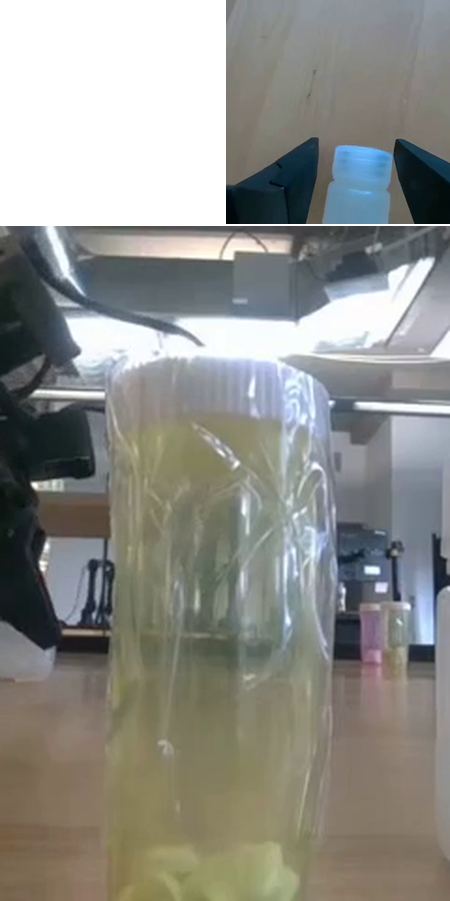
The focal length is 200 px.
Q: What's the spacing between the jaw tips and the white-capped bottle near (361, 180)?
A: roughly 0.019 m
